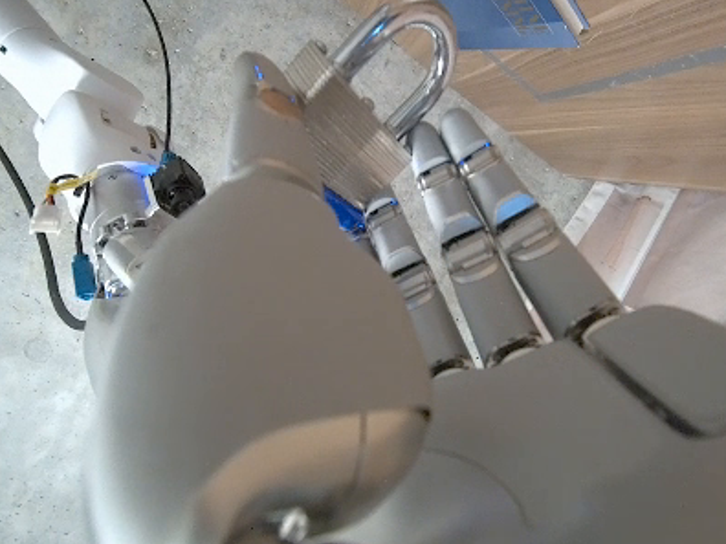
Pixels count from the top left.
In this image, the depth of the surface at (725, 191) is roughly 55.3 cm.
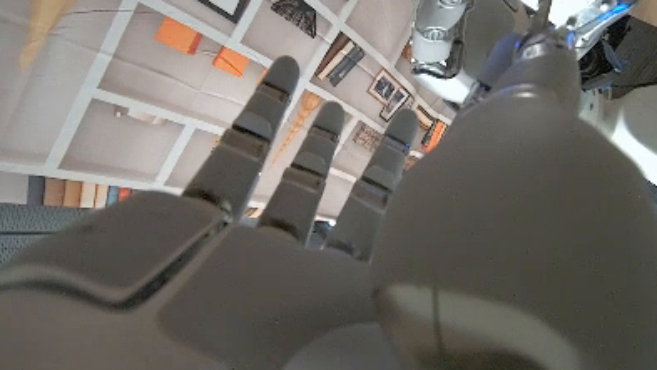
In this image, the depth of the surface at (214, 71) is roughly 69.3 cm.
